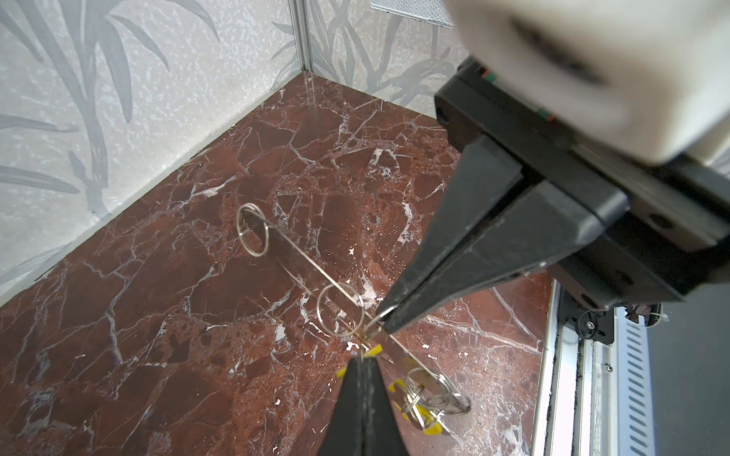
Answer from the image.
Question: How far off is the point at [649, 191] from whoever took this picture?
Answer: 2.8 in

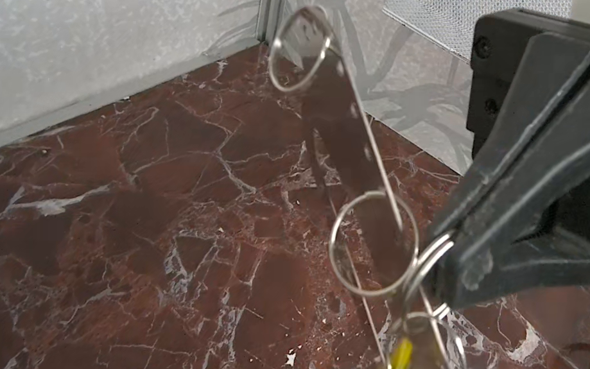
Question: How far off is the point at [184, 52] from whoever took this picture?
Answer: 30.7 in

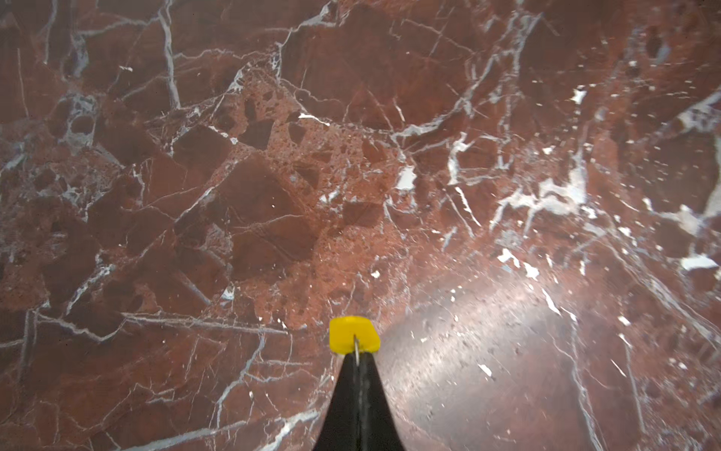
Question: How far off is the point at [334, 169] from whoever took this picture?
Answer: 8.4 in

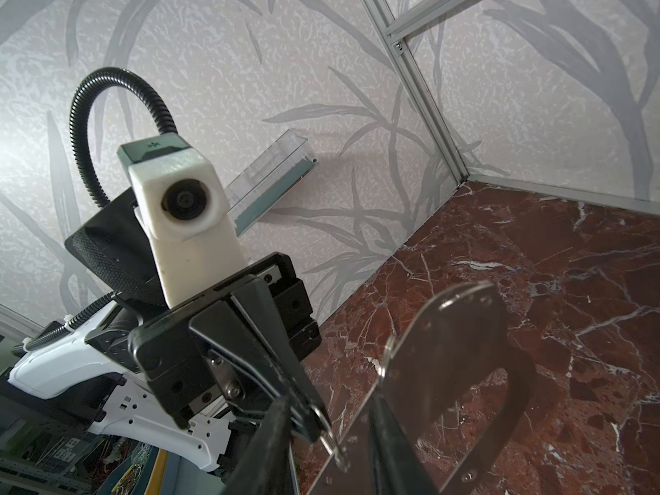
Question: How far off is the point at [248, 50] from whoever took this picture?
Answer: 23.1 in

